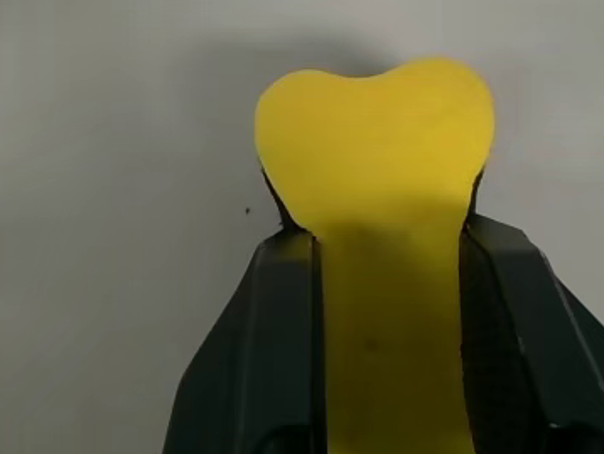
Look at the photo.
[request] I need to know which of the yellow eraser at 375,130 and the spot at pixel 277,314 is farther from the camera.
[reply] yellow eraser at 375,130
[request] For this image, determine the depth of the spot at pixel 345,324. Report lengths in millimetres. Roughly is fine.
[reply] 90
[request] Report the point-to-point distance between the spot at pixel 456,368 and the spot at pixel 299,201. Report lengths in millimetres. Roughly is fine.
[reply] 31
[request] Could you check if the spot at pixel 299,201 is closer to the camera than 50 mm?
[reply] No.
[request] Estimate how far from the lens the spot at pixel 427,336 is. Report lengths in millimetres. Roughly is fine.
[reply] 90
